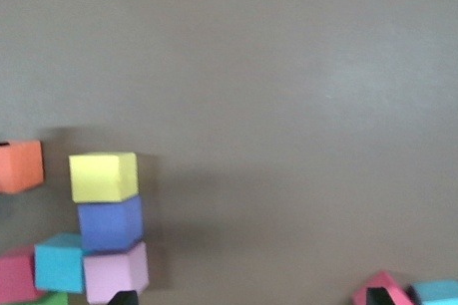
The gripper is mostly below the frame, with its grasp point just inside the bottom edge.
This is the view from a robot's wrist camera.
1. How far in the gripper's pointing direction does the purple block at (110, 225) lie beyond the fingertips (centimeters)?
31.8 cm forward.
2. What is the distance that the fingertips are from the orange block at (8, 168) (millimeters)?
I'd put it at 447 mm.
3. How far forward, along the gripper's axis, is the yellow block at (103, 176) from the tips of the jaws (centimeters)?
The yellow block at (103, 176): 31.9 cm.
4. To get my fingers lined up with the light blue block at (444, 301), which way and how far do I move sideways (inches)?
8.8 in right.
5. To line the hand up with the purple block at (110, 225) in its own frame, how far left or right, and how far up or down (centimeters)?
You'd move 20.0 cm left and 6.9 cm down.
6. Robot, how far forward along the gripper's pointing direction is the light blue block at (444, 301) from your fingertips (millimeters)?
307 mm from the fingertips.
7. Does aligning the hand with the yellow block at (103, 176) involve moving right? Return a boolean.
False
